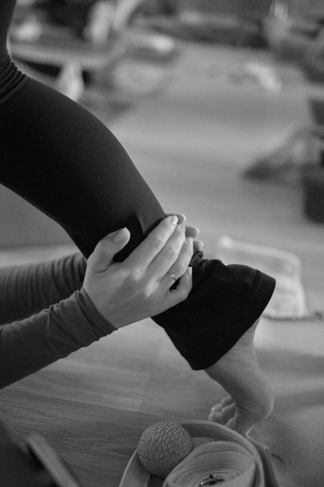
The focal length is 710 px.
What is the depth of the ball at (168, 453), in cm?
74.5
